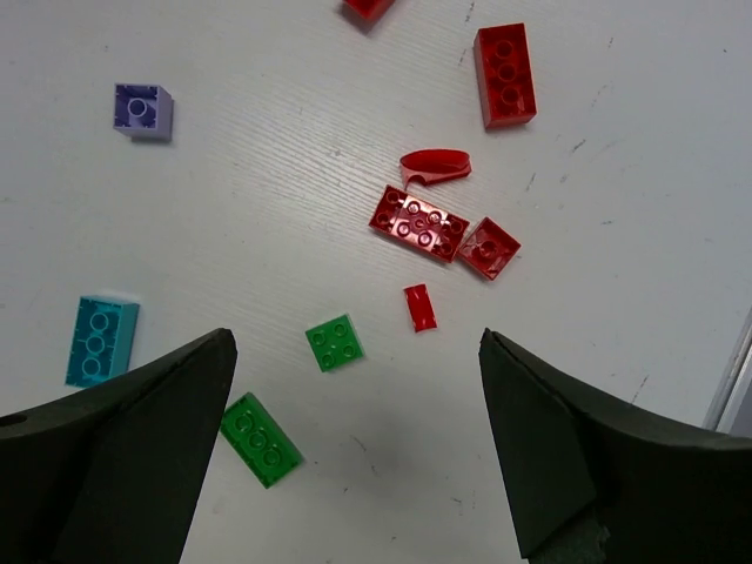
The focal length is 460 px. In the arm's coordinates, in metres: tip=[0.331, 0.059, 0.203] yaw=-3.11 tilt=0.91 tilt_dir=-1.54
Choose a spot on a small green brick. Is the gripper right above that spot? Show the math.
Small green brick: at (249, 428)
Spot straight below the gripper: (368, 317)
Offset right in the picture ≈ -0.085 m
Offset up in the picture ≈ -0.079 m
Picture right, in the arm's axes = (cos(yaw), sin(yaw)) = (cos(-3.11), sin(-3.11)) = (-1.000, -0.032)
Picture up, in the arm's axes = (-sin(yaw), cos(yaw)) = (0.032, -1.000)
Move = offset right * picture right + offset up * picture up = -0.085 * (-1.000, -0.032) + (-0.079) * (0.032, -1.000) = (0.082, 0.082) m
Target = tip + move = (0.331, 0.059) + (0.082, 0.082) = (0.413, 0.141) m
Distance to move = sqrt(0.082^2 + 0.082^2) = 0.116 m
Lined up (within 0.02 m)? 0.116 >= 0.02, so no
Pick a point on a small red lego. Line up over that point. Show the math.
Small red lego: at (502, 58)
Spot straight below the gripper: (368, 317)
Offset right in the picture ≈ 0.091 m
Offset up in the picture ≈ 0.180 m
Picture right, in the arm's axes = (cos(yaw), sin(yaw)) = (cos(-3.11), sin(-3.11)) = (-1.000, -0.032)
Picture up, in the arm's axes = (-sin(yaw), cos(yaw)) = (0.032, -1.000)
Move = offset right * picture right + offset up * picture up = 0.091 * (-1.000, -0.032) + 0.180 * (0.032, -1.000) = (-0.085, -0.183) m
Target = tip + move = (0.331, 0.059) + (-0.085, -0.183) = (0.246, -0.124) m
Distance to move = sqrt((-0.085)^2 + (-0.183)^2) = 0.202 m
Already lined up (within 0.02 m)? 0.202 >= 0.02, so no
